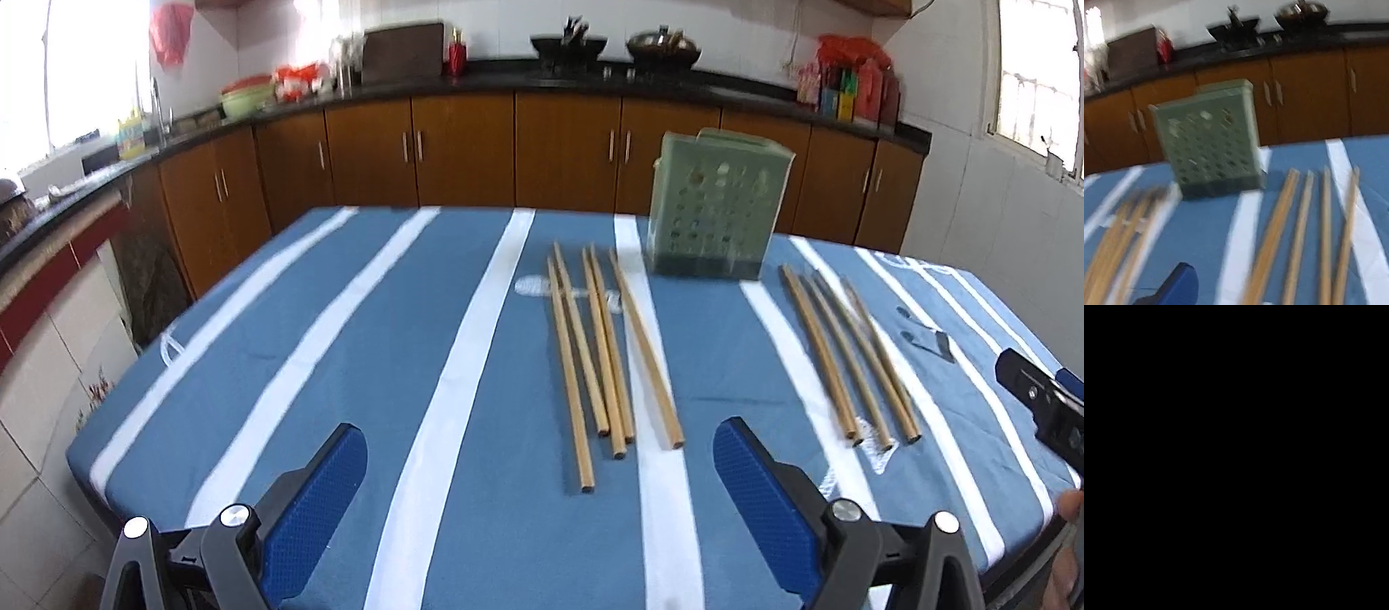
From the camera's viewpoint, the closer of the spot at pixel 1194,250 and the holder at 1210,142 is the spot at pixel 1194,250.
The range from the camera to the spot at pixel 1146,94 is 159.6 cm.
Of the spot at pixel 1317,196 and the spot at pixel 1095,171, the one nearer the lens is the spot at pixel 1317,196.
From the lens, the spot at pixel 1130,174 is about 60.4 cm away.
The camera is separated from the spot at pixel 1137,211 by 44.5 cm.
The range from the camera to the spot at pixel 1204,192 is 44.4 cm.
